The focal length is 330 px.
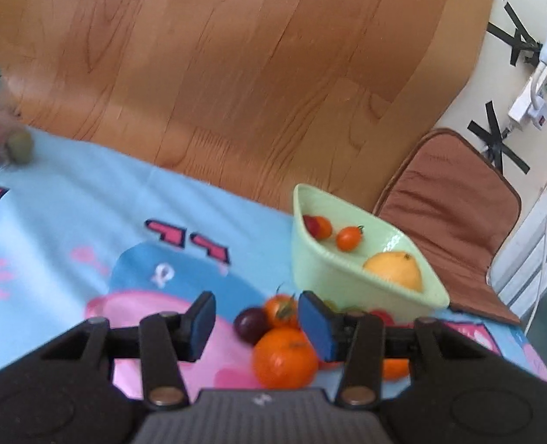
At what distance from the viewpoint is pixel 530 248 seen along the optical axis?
0.609 m

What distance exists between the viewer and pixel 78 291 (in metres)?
0.172

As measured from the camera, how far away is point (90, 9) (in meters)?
0.302

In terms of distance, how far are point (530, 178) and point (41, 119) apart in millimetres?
911

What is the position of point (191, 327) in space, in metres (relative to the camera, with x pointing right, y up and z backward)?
(-0.028, -0.036, -0.105)

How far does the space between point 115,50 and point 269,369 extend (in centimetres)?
40.3

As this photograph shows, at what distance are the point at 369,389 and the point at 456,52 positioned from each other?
0.489m

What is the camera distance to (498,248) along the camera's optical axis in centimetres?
62.9

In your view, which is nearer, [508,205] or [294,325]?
[294,325]

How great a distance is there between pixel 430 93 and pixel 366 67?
0.373ft

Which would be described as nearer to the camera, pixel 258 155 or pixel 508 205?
pixel 258 155

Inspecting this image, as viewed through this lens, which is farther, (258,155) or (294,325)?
(258,155)

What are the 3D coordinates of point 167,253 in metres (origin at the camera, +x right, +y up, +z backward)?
(-0.085, -0.026, -0.251)

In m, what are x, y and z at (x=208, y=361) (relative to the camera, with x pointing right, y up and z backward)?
(-0.039, -0.085, -0.184)

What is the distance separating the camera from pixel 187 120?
1.349 ft

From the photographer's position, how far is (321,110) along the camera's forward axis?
0.427 meters

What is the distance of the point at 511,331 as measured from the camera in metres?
0.455

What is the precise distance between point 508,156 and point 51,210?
0.727 m

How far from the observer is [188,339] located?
0.324 ft

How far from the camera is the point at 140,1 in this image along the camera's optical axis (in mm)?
310

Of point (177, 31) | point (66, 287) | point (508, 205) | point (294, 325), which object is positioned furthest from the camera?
point (508, 205)

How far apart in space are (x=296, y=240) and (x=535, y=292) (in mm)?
648

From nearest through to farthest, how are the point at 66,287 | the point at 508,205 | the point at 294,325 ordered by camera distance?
the point at 66,287, the point at 294,325, the point at 508,205
